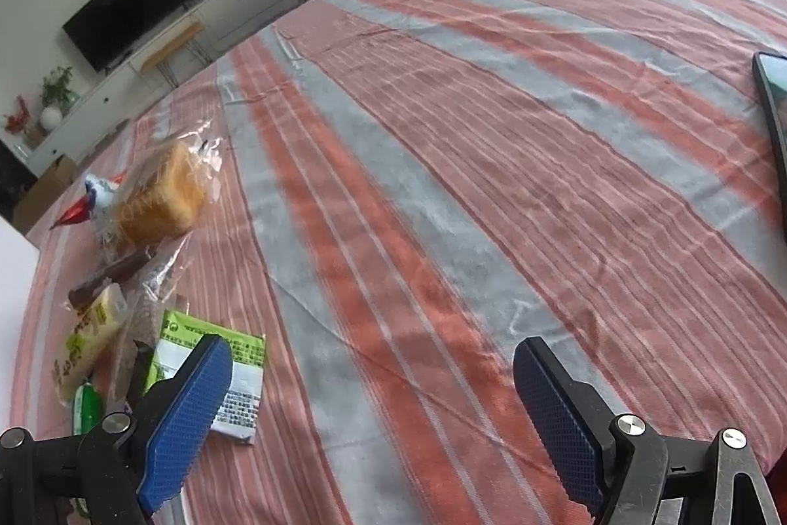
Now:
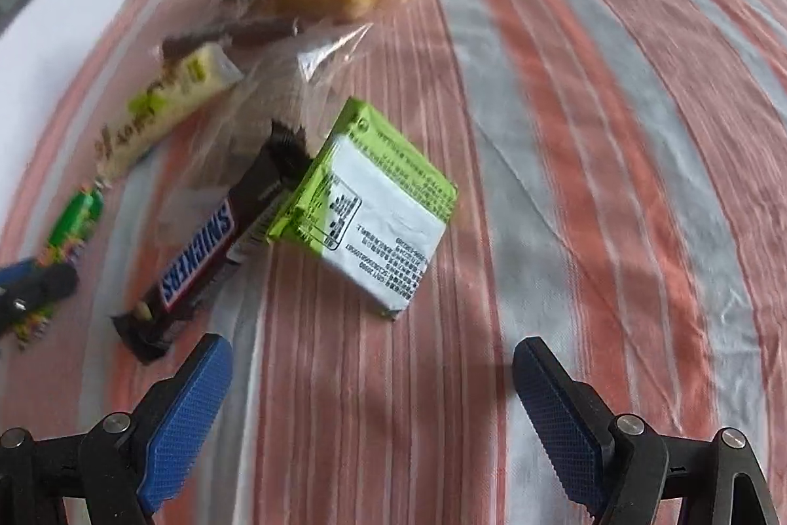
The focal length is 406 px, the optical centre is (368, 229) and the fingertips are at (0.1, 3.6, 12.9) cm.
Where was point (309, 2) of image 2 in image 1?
[151, 230]
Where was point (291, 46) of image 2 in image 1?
[149, 270]
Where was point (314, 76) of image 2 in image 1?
[160, 293]
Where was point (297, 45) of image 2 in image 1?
[153, 268]
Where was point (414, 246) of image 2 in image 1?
[240, 391]
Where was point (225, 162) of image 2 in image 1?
[125, 376]
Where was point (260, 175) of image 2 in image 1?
[139, 377]
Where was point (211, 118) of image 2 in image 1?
[114, 346]
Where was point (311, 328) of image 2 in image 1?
[208, 466]
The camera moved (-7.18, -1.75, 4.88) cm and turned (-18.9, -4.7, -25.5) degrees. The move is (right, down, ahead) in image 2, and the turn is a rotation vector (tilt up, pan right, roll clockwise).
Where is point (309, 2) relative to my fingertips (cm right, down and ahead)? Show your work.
Match in image 1: (151, 230)
Lens distortion: too large to triangulate
Estimated depth ≈ 20.9 cm
Right of the camera ≈ -3.5 cm
Down from the camera ≈ -13.2 cm
From the fingertips = (right, down, depth) - fingertips = (-3.5, -13.2, 20.9) - (0.1, 3.6, 12.9) = (-3.6, -16.8, 8.0) cm
Between the fingers? no
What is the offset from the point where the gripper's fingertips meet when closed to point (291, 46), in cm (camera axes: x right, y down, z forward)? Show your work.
Match in image 1: (149, 270)
Lens distortion: too large to triangulate
Estimated depth ≈ 18.7 cm
Right of the camera ≈ -3.9 cm
Down from the camera ≈ -9.2 cm
From the fingertips = (right, down, depth) - fingertips = (-3.9, -9.2, 18.7) - (0.1, 3.6, 12.9) = (-4.0, -12.8, 5.8) cm
Between the fingers? no
